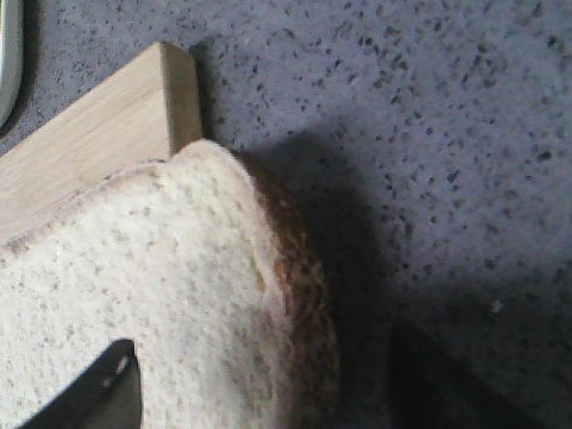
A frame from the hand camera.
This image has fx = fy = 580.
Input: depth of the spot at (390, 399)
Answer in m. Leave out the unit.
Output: 0.113
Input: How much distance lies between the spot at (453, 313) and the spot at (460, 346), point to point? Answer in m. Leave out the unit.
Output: 0.008
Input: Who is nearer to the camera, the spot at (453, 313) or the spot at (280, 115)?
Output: spot at (453, 313)
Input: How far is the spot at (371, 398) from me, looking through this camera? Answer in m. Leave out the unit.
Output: 0.148
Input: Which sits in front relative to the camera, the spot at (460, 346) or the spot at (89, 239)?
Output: spot at (460, 346)
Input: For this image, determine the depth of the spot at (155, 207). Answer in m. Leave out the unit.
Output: 0.162
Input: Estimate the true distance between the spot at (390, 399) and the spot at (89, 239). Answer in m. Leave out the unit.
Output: 0.108
